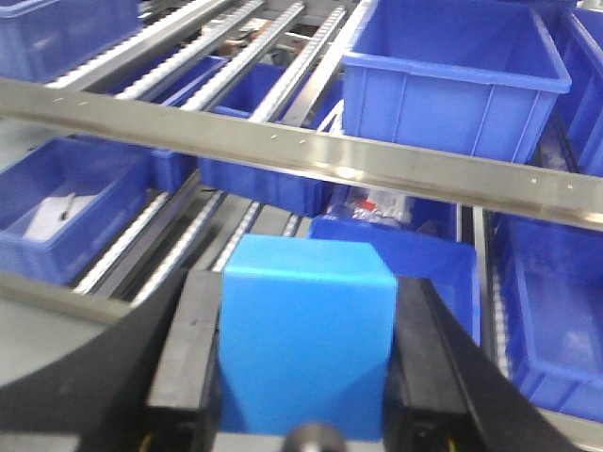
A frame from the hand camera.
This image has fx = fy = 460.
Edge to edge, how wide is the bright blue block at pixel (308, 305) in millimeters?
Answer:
35 mm
